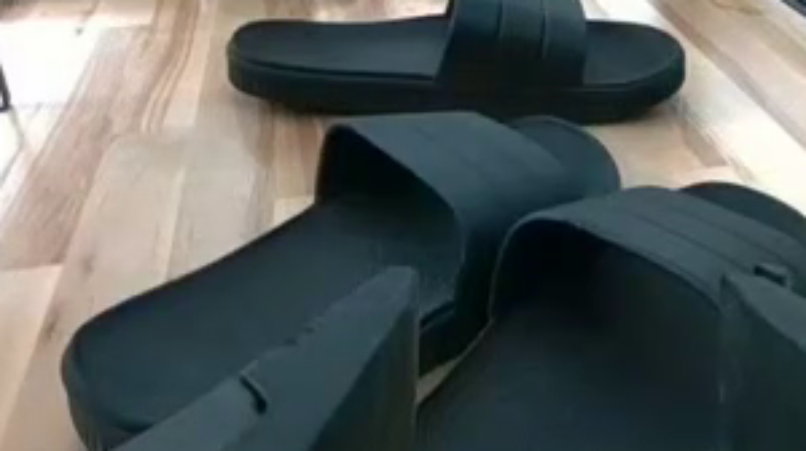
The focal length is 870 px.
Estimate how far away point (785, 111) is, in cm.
49.8
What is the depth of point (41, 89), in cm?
54.1
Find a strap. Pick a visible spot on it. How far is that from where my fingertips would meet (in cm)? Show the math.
Where the fingertips would meet: at (583, 315), depth ≈ 11.0 cm
Strap: at (517, 20), depth ≈ 48.2 cm
Ahead = object depth - fingertip depth = 48.2 - 11.0 = 37.2 cm
Right of the fingertips ≈ -0.2 cm
Down from the fingertips ≈ -9.8 cm
Total distance = √(ahead² + right² + down²) = √(37.2² + (-0.2)² + (-9.8)²) = 38.5 cm
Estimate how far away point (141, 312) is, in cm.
31.3
